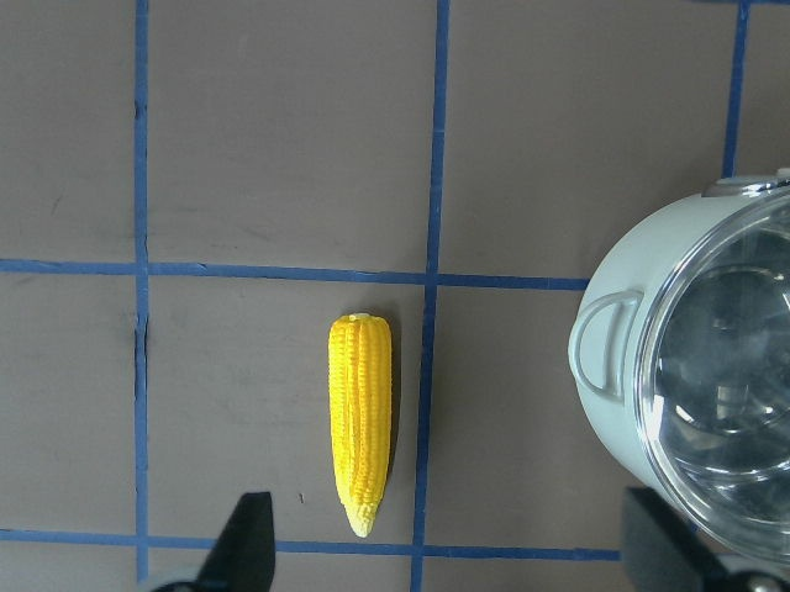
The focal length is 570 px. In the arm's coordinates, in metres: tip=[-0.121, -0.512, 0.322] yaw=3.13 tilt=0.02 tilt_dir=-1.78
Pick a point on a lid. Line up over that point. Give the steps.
Lid: at (714, 344)
Going straight down, the gripper lands at: (411, 334)
Gap right in the picture: about 0.231 m
Gap up in the picture: about -0.004 m
Picture right, in the arm's axes = (cos(yaw), sin(yaw)) = (cos(3.13), sin(3.13)) = (-1.000, 0.012)
Picture up, in the arm's axes = (-sin(yaw), cos(yaw)) = (-0.012, -1.000)
Move = gap right * picture right + gap up * picture up = 0.231 * (-1.000, 0.012) + (-0.004) * (-0.012, -1.000) = (-0.231, 0.007) m
Goal = tip + move = (-0.121, -0.512) + (-0.231, 0.007) = (-0.352, -0.505) m
Length of the move = sqrt((-0.231)^2 + 0.007^2) = 0.231 m
Already lined up (within 0.02 m)? 0.231 >= 0.02, so no
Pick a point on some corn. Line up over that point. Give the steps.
Corn: at (361, 339)
Going straight down, the gripper lands at: (411, 334)
Gap right in the picture: about -0.040 m
Gap up in the picture: about 0.003 m
Picture right, in the arm's axes = (cos(yaw), sin(yaw)) = (cos(3.13), sin(3.13)) = (-1.000, 0.012)
Picture up, in the arm's axes = (-sin(yaw), cos(yaw)) = (-0.012, -1.000)
Move = gap right * picture right + gap up * picture up = -0.040 * (-1.000, 0.012) + 0.003 * (-0.012, -1.000) = (0.040, -0.003) m
Goal = tip + move = (-0.121, -0.512) + (0.040, -0.003) = (-0.081, -0.515) m
Length of the move = sqrt(0.040^2 + (-0.003)^2) = 0.040 m
Already lined up (within 0.02 m)? 0.040 >= 0.02, so no
